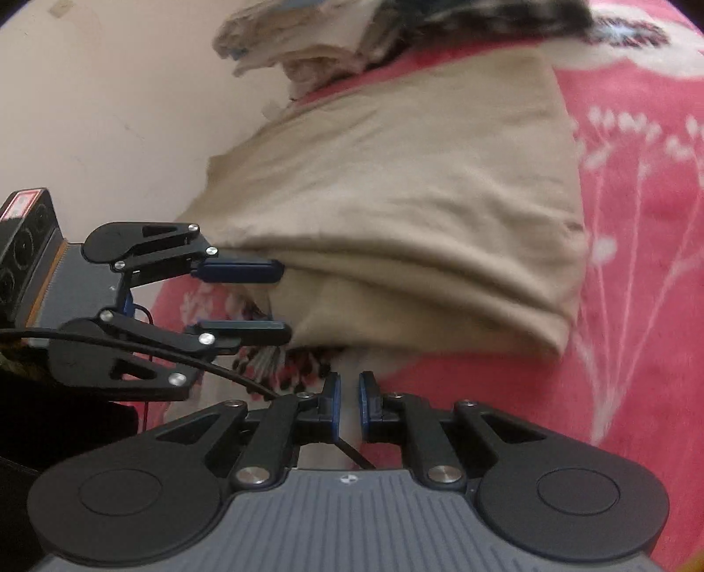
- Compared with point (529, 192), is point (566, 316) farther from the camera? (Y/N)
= N
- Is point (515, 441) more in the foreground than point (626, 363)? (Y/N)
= Y
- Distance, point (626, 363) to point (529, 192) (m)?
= 0.09
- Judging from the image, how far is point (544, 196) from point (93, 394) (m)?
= 0.23
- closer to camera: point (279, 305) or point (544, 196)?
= point (544, 196)
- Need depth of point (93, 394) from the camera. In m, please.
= 0.11
